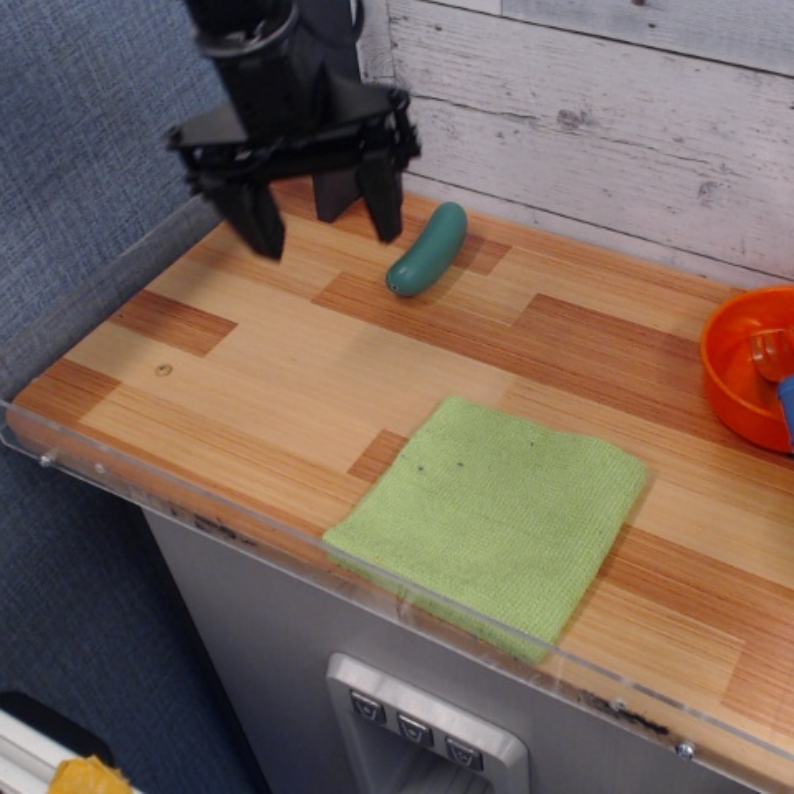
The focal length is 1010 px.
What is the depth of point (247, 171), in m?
0.423
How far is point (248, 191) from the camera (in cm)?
42.9
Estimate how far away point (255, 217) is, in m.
0.433
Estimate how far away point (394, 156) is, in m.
0.418
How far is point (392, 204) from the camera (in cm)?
43.0
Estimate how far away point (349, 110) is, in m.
0.404
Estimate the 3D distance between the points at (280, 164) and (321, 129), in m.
0.031
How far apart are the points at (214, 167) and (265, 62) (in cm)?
6.3
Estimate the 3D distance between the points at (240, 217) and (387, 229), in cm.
6.3
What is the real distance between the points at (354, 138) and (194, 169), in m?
0.069
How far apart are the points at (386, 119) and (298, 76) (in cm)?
4.5
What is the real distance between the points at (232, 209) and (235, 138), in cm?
3.4
